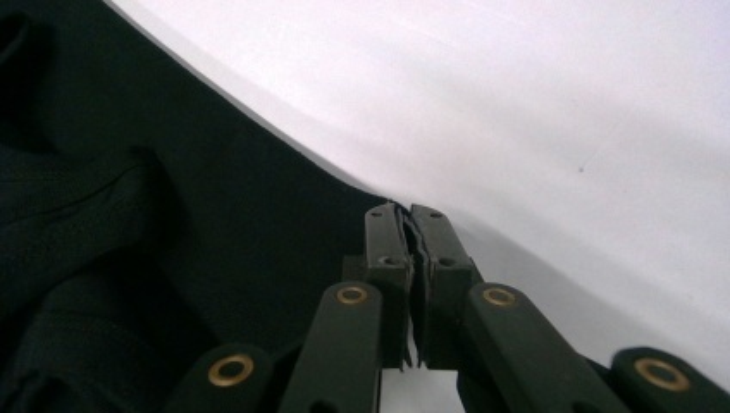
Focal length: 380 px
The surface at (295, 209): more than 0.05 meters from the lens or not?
yes
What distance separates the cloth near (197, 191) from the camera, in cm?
approximately 13.7 centimeters
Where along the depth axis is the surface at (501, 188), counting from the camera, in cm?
approximately 12.9 centimeters
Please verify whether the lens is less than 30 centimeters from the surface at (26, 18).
yes
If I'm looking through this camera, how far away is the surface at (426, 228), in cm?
approximately 9.1 centimeters
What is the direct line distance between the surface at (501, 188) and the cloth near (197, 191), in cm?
approximately 10.9 centimeters
